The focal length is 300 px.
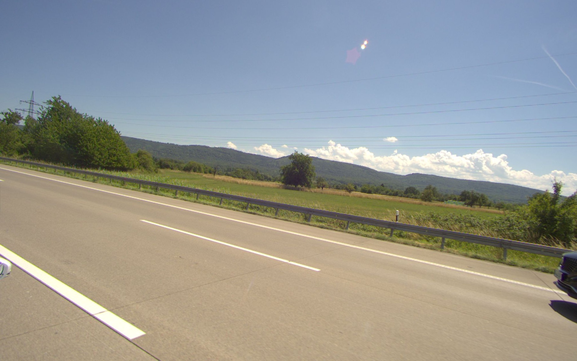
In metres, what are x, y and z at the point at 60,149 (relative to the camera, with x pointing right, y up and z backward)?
(-35.60, 5.90, -46.10)

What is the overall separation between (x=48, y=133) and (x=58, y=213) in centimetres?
5000

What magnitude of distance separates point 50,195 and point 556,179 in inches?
971

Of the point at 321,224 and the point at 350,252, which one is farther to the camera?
the point at 321,224

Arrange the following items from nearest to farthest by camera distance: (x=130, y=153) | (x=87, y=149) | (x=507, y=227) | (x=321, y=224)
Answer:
1. (x=321, y=224)
2. (x=507, y=227)
3. (x=87, y=149)
4. (x=130, y=153)

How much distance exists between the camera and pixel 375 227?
1593 cm

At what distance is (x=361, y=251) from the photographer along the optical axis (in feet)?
28.3

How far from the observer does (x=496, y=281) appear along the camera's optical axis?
23.3 feet

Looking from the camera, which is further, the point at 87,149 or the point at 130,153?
the point at 130,153

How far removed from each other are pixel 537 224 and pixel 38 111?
66491 mm

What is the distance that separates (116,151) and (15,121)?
3144 centimetres

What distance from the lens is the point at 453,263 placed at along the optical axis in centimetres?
882

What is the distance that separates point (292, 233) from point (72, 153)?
53017 mm

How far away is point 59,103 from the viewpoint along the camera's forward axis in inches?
2066

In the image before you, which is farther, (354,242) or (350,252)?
(354,242)

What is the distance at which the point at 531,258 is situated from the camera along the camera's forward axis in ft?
40.3

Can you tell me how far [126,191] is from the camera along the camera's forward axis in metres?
19.3

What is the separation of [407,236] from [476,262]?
5153mm

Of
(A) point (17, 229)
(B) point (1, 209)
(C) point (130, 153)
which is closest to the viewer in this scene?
(A) point (17, 229)

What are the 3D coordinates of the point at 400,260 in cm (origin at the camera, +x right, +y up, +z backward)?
(305, -188, -815)

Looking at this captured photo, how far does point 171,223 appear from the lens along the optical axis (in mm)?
9061

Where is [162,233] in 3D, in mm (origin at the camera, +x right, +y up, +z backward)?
(-3174, -1081, -7401)

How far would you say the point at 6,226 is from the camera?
19.9ft
